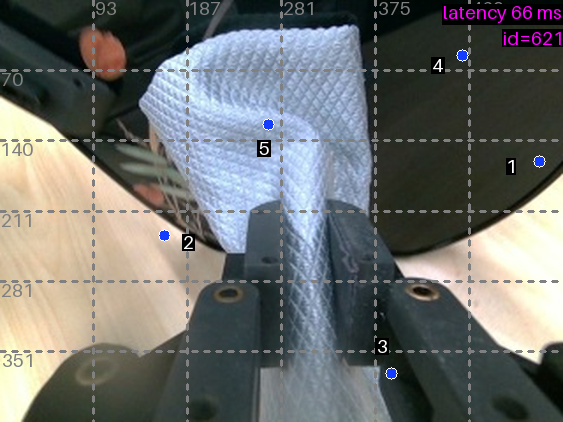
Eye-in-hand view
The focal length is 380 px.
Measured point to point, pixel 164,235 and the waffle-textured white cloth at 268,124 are 5.3 in apart.
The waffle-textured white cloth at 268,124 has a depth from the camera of 3.9 in.
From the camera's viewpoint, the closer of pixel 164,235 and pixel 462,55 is pixel 462,55.
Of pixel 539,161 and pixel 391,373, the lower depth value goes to pixel 391,373.
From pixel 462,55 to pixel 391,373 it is 3.5 in.
